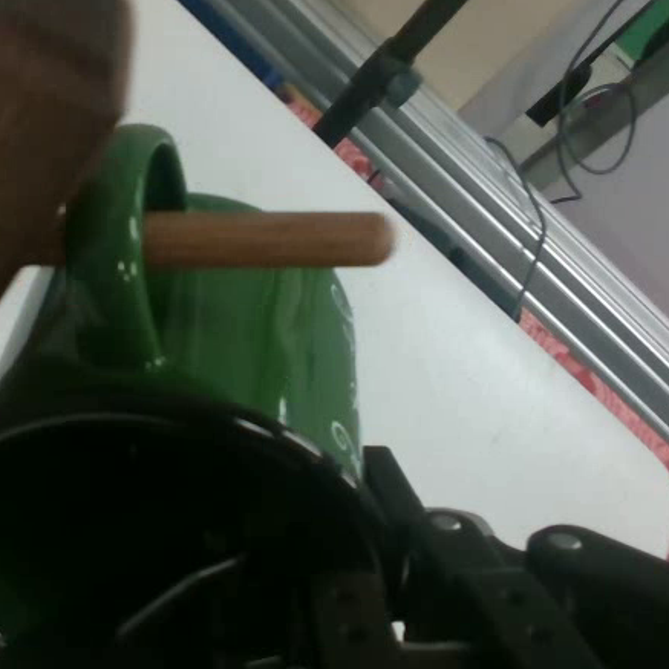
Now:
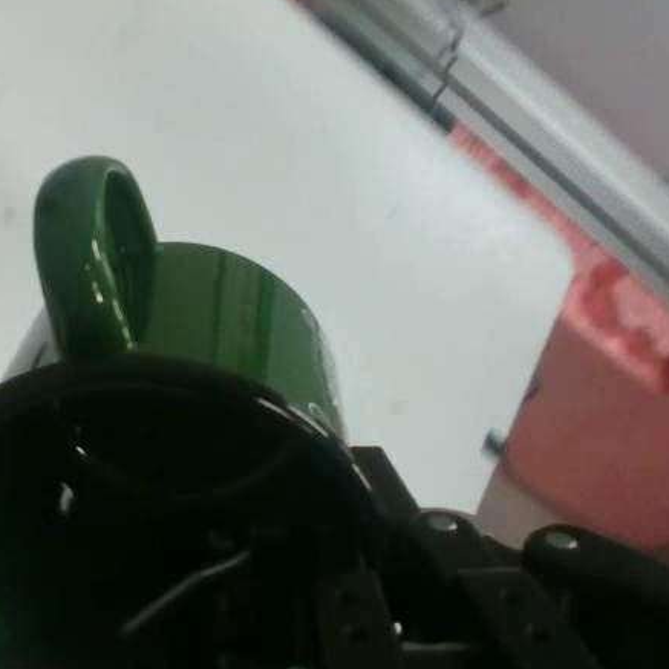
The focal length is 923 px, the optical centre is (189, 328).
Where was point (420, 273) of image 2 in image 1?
[530, 504]
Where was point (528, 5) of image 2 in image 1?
[600, 197]
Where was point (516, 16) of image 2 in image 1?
[589, 212]
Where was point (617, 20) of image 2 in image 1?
out of view
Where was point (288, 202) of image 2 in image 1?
[391, 422]
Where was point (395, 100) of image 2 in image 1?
[492, 307]
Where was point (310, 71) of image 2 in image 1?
[406, 275]
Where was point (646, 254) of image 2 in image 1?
out of view
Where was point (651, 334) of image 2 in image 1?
out of view
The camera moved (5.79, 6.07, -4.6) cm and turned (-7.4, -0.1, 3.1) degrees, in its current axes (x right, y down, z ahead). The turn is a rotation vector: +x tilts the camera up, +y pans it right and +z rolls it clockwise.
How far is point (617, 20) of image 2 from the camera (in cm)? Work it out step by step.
Same point in image 1: out of view, so can't triangulate
Estimated depth: about 96.8 cm
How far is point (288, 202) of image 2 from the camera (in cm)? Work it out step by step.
Same point in image 1: (391, 422)
Lens distortion: small
Corrected for the turn = (391, 422) rotated by (7.4, 0.1, -3.1) degrees = (393, 291)
Shift in x = 393 - 288 = 105 px
Pixels from centre = 393 - 189 = 204 px
Depth = (focal length * move right - pixels from centre * move ahead) / shift = (923 * 5.79 - 204 * (-4.6)) / 105 = (5344.17 - (-938.4)) / 105 = 6282.57 / 105 = 59.8 cm
